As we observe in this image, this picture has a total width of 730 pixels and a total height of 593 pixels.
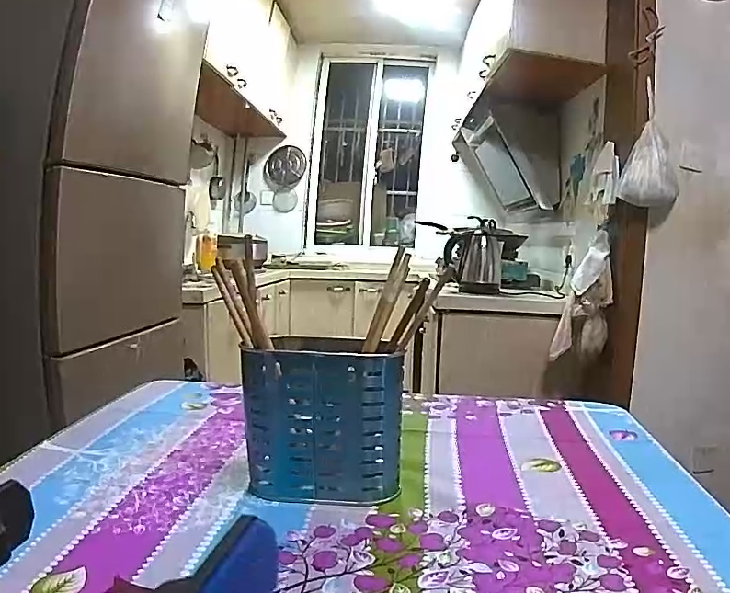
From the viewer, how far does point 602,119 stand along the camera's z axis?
6.168 feet

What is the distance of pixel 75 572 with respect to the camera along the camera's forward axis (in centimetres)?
36.7

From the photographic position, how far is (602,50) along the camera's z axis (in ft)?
5.825

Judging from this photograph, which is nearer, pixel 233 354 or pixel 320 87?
pixel 233 354

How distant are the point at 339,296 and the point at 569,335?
1872mm

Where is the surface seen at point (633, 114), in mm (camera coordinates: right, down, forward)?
(796, -590, 1548)

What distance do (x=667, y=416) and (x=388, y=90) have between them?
9.910 ft

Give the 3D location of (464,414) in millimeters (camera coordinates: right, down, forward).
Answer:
(139, 166, 775)

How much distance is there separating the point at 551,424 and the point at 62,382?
2.926 feet

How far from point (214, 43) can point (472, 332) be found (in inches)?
61.99

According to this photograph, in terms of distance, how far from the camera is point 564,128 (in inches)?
93.40

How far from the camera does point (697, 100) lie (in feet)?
4.902

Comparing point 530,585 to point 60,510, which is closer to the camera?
point 530,585

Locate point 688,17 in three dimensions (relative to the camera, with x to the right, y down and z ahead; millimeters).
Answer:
(978, -962, 1472)

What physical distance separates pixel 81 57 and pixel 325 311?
2558 mm

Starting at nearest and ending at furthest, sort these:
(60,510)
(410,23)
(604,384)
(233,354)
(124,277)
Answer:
(60,510) < (124,277) < (604,384) < (233,354) < (410,23)

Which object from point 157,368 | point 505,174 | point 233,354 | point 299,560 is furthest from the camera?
point 505,174

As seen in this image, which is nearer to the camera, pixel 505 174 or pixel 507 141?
pixel 507 141

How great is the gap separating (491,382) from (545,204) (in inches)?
37.78

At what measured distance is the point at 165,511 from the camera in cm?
47.8

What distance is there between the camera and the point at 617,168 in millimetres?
1595

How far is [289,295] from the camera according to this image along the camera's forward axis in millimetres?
3363

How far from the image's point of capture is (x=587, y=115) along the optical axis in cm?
208.0
